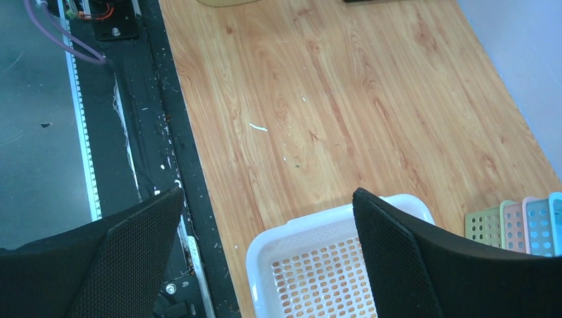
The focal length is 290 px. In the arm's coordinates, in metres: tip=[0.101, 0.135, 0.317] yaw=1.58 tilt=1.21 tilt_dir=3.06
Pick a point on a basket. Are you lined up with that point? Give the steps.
Basket: pixel (305, 263)
Where the gripper would land if lowered vertically: (231, 235)
Gap right in the picture: about 0.115 m
Gap up in the picture: about -0.041 m
Picture right, in the arm's axes = (cos(yaw), sin(yaw)) = (cos(1.58), sin(1.58)) = (-0.009, 1.000)
Picture up, in the arm's axes = (-sin(yaw), cos(yaw)) = (-1.000, -0.009)
Move = gap right * picture right + gap up * picture up = 0.115 * (-0.009, 1.000) + (-0.041) * (-1.000, -0.009) = (0.040, 0.115) m
New position = tip + move = (0.101, 0.135) + (0.040, 0.115) = (0.141, 0.250) m
Distance to move = sqrt(0.040^2 + 0.115^2) = 0.122 m
Lined up (within 0.02 m)? 0.122 >= 0.02, so no
